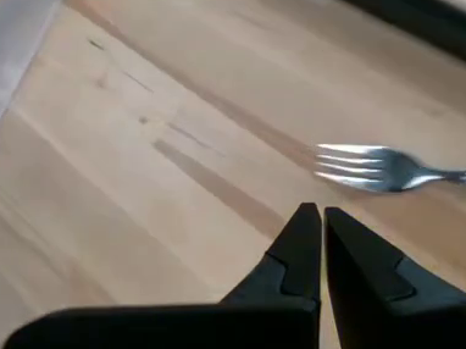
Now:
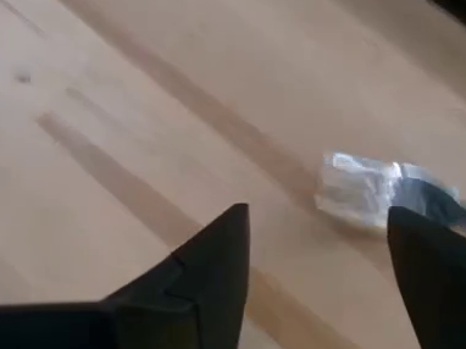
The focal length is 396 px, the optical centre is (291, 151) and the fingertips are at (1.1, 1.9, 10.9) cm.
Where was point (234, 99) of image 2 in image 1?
[269, 115]
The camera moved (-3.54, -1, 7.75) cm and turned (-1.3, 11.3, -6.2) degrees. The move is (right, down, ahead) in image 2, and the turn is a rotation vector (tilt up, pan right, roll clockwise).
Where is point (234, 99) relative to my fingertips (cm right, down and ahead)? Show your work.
Same point in image 1: (269, 115)
Lens distortion: small
Without the rotation = (269, 115) rotated by (1.3, -11.3, 6.2) degrees = (193, 98)
Parallax in x = 193 - 234 = -41 px
Pixels from centre = 193 - 291 = -98 px
Depth = (focal length * move right - pixels from centre * move ahead) / parallax = (396 * (-3.54) - (-98) * 7.75) / (-41) = (-1401.84 - (-759.5)) / (-41) = -642.34 / (-41) = 15.7 cm
Right of the camera = (x - centre x) * depth / focal length = (234 - 291) * 15.7 / 396 = -2.3 cm
Down from the camera = (y - centre y) * depth / focal length = (99 - 151) * 15.7 / 396 = -2.1 cm
From the fingertips = (right, down, depth) - fingertips = (-2.3, -2.1, 15.7) - (1.1, 1.9, 10.9) = (-3.4, -4.0, 4.8) cm
If I closed now, would that point be between the fingertips? no
